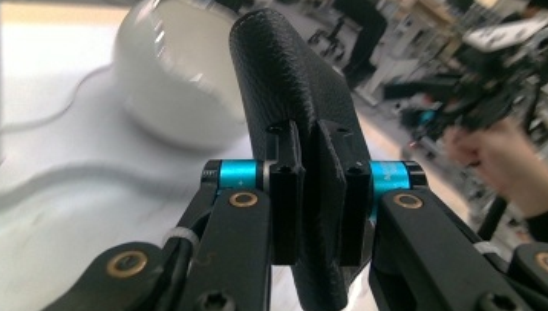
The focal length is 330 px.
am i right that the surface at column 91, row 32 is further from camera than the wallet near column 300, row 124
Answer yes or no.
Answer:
yes
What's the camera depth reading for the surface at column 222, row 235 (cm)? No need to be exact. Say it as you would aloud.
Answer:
six centimetres
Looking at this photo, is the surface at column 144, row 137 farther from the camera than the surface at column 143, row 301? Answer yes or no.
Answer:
yes
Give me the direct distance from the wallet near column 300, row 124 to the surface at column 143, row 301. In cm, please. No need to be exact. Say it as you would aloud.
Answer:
seven centimetres
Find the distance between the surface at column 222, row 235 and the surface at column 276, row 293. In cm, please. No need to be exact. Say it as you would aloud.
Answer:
twenty centimetres
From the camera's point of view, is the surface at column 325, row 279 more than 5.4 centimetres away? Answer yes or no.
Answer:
yes
